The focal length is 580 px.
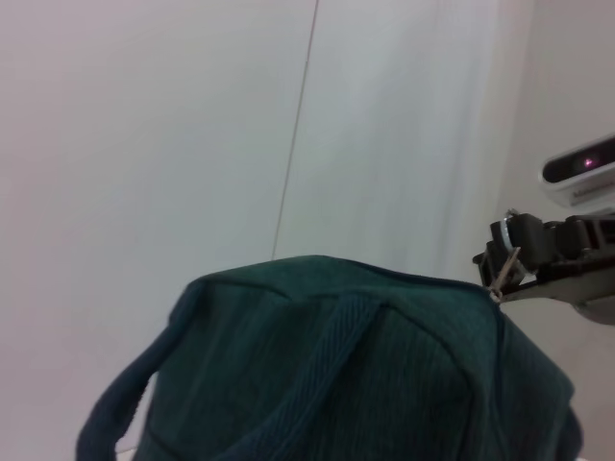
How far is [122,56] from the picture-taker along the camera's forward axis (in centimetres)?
43.6

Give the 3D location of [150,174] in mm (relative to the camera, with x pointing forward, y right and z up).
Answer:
(481, -124, 48)

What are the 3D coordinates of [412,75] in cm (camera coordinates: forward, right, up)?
(90.4, 17.1, 24.3)

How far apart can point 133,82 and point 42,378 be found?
230 mm

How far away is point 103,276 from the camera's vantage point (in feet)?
1.505

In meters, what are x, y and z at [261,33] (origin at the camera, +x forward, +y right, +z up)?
(0.570, -0.038, 0.194)

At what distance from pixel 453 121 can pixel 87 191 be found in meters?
0.831

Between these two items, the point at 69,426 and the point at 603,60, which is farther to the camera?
the point at 603,60

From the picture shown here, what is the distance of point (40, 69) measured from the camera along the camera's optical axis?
1.256 ft

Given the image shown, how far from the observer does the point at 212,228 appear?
0.562 meters

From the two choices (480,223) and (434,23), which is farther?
(480,223)

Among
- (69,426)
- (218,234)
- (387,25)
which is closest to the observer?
(69,426)

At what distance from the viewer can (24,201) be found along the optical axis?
0.390 metres

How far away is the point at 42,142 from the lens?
394 millimetres

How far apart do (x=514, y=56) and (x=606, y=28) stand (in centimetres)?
29.0

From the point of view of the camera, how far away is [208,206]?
54.8cm

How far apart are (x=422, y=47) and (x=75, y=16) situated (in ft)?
2.085

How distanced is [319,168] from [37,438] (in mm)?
420

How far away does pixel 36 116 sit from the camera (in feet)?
1.267

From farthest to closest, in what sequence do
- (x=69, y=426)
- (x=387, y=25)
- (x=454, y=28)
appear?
(x=454, y=28) → (x=387, y=25) → (x=69, y=426)

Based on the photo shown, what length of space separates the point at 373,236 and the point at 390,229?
0.204 ft

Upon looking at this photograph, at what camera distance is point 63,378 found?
1.460 feet

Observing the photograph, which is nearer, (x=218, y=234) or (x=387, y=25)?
(x=218, y=234)
